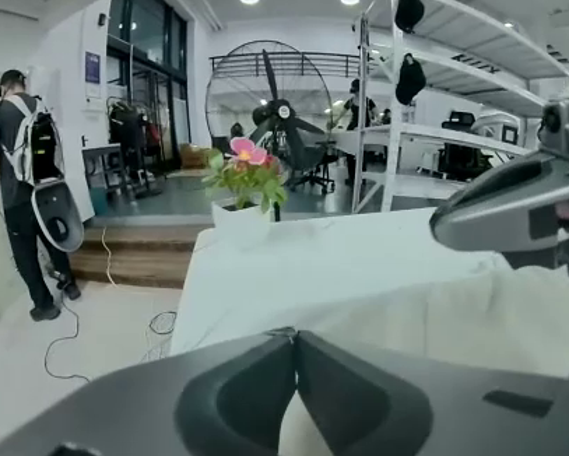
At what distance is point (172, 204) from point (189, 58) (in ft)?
17.48

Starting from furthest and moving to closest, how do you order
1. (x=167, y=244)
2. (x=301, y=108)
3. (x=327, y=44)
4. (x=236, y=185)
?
1. (x=327, y=44)
2. (x=167, y=244)
3. (x=301, y=108)
4. (x=236, y=185)

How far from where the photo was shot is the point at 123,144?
2688 mm

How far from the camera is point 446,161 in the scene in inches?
82.35

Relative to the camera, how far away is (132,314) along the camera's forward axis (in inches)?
42.87

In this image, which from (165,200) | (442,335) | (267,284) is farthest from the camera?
(165,200)

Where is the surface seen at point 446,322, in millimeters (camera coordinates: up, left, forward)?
(-94, -160, 166)

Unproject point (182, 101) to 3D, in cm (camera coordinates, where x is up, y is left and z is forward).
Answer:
(350.0, 284.7, 506.6)

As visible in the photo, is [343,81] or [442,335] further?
[343,81]

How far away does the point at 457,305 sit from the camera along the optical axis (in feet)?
0.60

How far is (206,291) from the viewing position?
223 millimetres

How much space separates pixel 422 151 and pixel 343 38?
4.17m

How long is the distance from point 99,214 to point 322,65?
6643 mm

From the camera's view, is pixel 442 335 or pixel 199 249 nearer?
pixel 442 335

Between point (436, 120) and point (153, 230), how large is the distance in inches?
242.70

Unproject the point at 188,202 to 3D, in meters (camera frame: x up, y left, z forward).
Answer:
(0.302, 1.124, 2.345)

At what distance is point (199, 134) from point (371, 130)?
5642 mm

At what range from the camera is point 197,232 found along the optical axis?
5.627 feet

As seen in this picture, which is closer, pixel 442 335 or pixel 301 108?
pixel 442 335

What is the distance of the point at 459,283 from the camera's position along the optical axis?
217 mm

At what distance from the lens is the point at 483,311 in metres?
0.17

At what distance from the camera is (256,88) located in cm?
97.6

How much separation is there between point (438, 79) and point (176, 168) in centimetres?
545.1
